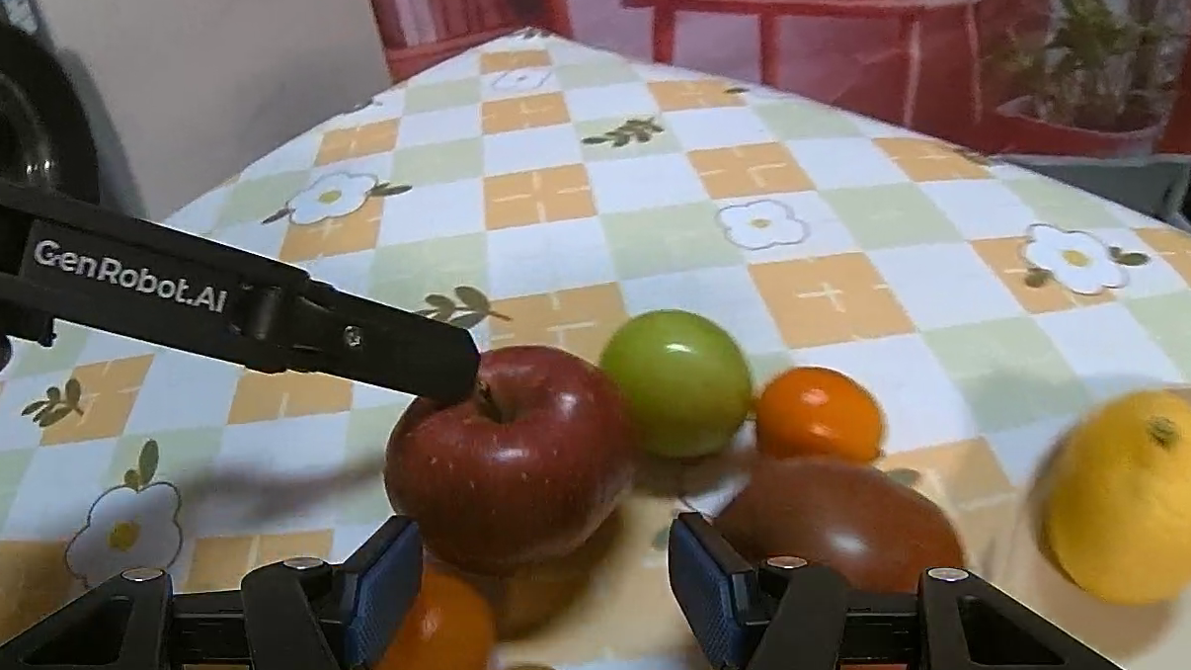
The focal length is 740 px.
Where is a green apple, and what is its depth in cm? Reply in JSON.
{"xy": [684, 376], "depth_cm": 21.0}
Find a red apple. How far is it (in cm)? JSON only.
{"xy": [504, 478], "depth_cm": 15.1}
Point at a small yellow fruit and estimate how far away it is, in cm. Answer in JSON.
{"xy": [1140, 487], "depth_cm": 13.0}
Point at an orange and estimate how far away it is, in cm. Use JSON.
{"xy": [811, 407], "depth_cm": 20.3}
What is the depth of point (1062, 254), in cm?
28.1
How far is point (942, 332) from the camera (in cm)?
25.7
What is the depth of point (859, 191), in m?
0.338
